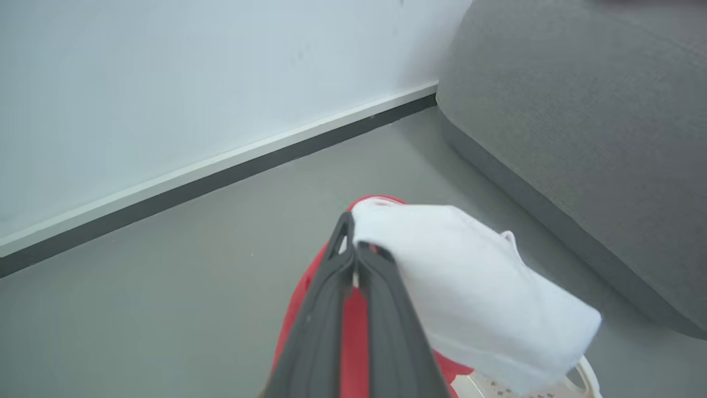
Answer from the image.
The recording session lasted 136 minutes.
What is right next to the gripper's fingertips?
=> A piece of white cloth is right next to the gripper's fingertips.
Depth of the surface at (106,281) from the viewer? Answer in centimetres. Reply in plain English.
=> Estimated at 39.3 cm.
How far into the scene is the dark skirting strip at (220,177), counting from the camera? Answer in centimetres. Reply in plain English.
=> The dark skirting strip at (220,177) sits about 49.7 cm away.
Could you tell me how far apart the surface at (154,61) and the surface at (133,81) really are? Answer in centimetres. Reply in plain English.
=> Approximately 3.8 cm.
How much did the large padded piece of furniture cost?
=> The photo doesn't show its price, so I can't tell.
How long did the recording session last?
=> 136 minutes
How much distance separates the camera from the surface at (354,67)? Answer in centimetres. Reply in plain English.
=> Looks like 48.9 cm.
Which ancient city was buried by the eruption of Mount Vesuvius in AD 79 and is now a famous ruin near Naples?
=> The city was Pompeii.
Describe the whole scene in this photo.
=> A dark gripper reaches in from the bottom of the view and is at a piece of white cloth, with something red behind it and part of a white holed item below. The floor is grey, with a pale wall along the back. A large grey padded piece of furniture stands on the right.
